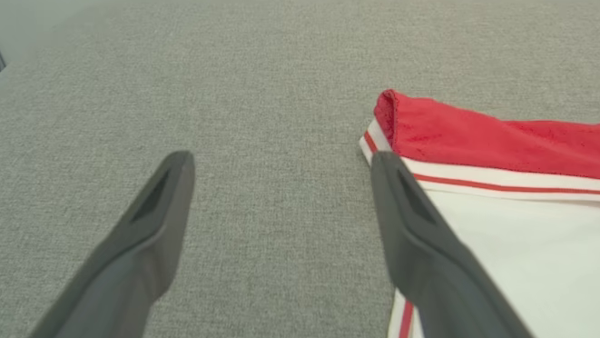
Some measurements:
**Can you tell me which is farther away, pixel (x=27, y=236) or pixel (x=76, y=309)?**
Pixel (x=27, y=236), I'd say.

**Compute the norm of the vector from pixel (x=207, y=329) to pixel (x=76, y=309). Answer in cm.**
Roughly 13.6 cm.

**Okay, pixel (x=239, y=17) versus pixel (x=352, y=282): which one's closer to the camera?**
That's pixel (x=352, y=282).

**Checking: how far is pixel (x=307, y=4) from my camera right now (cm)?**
That's 41.5 cm.

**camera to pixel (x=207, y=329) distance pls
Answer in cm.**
It's roughly 19.1 cm from the lens.

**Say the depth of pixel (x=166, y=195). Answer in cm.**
I'd say 8.6 cm.

